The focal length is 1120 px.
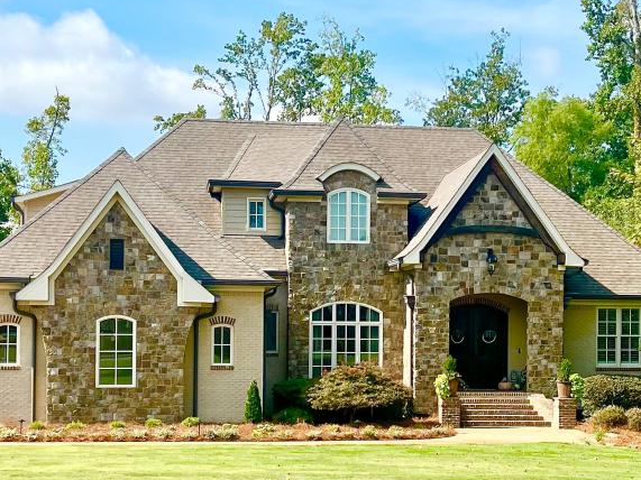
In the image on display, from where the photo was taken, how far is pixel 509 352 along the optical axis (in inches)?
1220

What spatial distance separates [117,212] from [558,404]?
11.6 metres

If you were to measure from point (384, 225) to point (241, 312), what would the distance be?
4.90 meters

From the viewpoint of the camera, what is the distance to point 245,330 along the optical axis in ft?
92.9

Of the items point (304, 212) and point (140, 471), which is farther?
point (304, 212)

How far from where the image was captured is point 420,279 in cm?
2887

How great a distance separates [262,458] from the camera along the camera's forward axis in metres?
20.5

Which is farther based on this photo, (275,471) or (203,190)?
(203,190)

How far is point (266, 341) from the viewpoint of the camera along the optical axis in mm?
30843

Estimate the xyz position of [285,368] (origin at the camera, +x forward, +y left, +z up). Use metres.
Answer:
(30.63, 0.95, -3.52)

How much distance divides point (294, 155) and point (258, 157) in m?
1.08

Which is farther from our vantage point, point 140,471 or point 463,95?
point 463,95

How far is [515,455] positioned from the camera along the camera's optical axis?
2136cm

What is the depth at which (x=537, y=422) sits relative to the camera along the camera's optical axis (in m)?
27.9

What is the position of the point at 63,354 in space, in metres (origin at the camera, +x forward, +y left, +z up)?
(26.71, 6.12, -2.74)

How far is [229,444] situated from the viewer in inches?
917

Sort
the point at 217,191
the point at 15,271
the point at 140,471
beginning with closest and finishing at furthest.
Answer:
the point at 140,471 < the point at 15,271 < the point at 217,191

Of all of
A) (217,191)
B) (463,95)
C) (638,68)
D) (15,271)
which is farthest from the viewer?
(463,95)

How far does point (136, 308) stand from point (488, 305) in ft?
32.7

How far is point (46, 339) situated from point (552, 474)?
13174mm

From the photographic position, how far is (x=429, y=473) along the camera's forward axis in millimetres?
18690

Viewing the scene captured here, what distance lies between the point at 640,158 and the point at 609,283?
1255 cm

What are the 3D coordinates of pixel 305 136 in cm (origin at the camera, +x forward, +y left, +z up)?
(3519, 46, 327)
